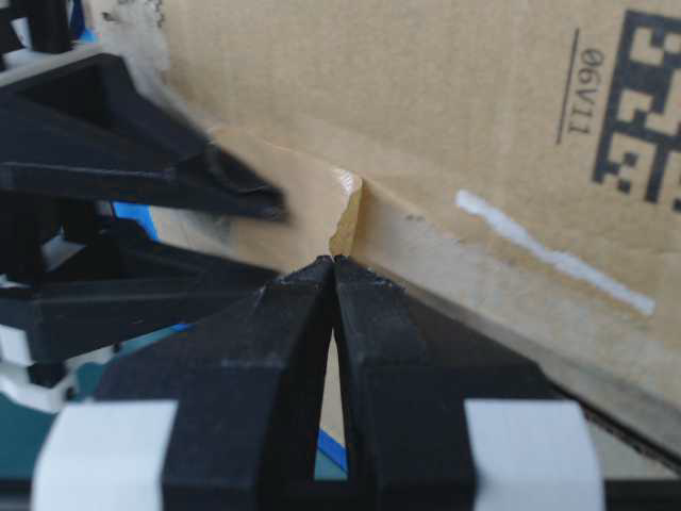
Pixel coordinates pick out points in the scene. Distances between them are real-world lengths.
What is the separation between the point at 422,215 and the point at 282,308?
49 millimetres

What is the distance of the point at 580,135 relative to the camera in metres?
0.102

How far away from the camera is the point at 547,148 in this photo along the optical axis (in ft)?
0.353

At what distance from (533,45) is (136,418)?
0.077 meters

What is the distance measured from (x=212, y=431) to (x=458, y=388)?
2.5cm

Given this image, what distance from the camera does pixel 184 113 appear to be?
0.657 feet

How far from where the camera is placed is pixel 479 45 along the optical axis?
110mm

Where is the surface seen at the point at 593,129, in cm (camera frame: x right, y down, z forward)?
(3.9, -1.8, 10.0)

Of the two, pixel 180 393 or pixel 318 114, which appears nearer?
pixel 180 393

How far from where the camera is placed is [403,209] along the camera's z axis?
0.467ft

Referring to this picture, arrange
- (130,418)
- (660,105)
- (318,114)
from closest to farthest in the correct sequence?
(130,418) < (660,105) < (318,114)

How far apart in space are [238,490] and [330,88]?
0.103m

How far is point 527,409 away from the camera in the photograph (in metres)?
0.067

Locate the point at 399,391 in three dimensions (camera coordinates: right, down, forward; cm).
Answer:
(0.7, 1.5, 7.0)

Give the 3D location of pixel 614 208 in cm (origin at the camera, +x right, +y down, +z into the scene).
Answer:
(4.3, -0.6, 10.3)

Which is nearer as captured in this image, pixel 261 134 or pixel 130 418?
pixel 130 418

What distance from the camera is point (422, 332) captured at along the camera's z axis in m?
0.089

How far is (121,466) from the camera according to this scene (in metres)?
0.061

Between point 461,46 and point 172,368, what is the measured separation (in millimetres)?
72

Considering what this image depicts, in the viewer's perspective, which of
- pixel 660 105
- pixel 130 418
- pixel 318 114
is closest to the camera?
pixel 130 418

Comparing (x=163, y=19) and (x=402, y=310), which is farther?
(x=163, y=19)

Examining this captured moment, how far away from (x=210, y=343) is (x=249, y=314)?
0.57 inches

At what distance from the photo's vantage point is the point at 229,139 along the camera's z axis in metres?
0.177
